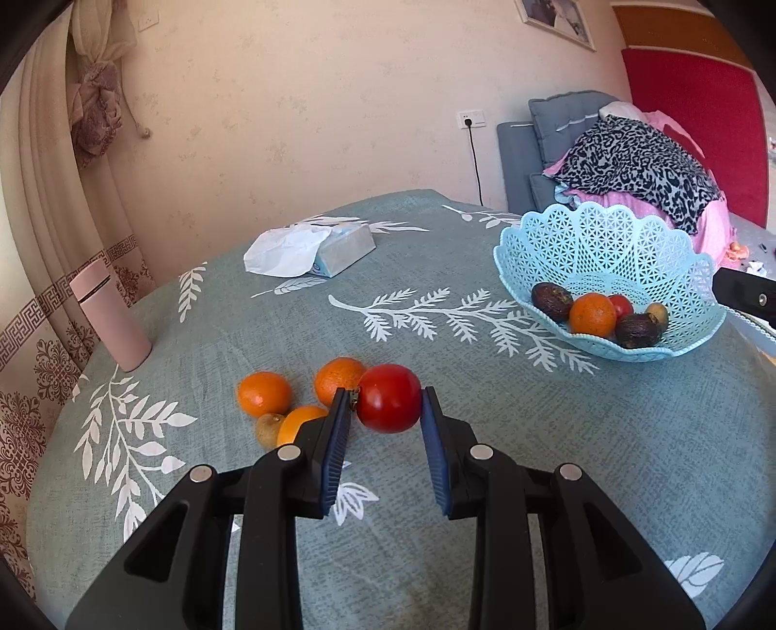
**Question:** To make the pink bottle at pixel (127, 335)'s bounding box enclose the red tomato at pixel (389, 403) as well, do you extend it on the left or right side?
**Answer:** right

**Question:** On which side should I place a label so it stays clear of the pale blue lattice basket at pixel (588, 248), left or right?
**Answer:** left

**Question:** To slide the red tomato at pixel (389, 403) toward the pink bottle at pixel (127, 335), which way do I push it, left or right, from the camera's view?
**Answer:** left

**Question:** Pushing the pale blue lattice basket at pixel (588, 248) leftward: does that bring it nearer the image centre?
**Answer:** yes

